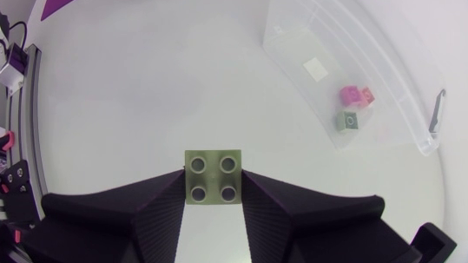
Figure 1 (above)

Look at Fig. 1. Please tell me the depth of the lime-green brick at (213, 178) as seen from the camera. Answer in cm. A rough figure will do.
About 10 centimetres.
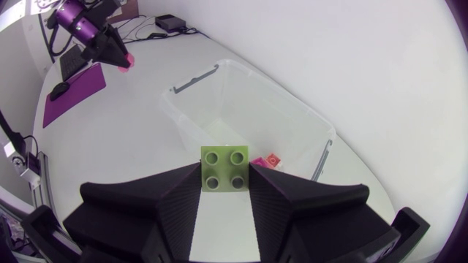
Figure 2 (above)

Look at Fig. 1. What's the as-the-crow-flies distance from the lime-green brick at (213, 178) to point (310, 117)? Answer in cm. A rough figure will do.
Roughly 24 centimetres in a straight line.
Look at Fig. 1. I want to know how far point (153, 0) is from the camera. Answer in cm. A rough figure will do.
33 centimetres from the camera.
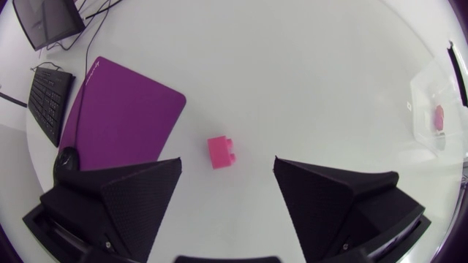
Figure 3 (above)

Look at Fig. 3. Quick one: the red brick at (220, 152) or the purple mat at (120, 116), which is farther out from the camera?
The purple mat lies farther out.
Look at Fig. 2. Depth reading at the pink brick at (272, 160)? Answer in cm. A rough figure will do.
39 centimetres, roughly.
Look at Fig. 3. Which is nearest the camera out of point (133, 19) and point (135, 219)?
Pretty sure it's point (135, 219).
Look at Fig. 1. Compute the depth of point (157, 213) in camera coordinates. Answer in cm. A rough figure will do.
Roughly 6 centimetres from the viewpoint.
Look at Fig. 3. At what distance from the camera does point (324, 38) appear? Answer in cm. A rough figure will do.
Estimated at 22 centimetres.
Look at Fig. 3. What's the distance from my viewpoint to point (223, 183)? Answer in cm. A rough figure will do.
Its depth is about 19 centimetres.
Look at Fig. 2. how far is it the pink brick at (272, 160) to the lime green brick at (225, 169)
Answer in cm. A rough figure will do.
Looks like 31 centimetres.
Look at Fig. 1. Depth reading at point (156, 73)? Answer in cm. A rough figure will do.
29 centimetres.
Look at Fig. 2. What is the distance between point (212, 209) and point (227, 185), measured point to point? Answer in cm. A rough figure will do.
Close to 26 centimetres.
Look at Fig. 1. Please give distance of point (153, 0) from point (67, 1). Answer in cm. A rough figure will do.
Roughly 31 centimetres.
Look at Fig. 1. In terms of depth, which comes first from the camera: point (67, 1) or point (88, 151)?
Point (88, 151), it seems.
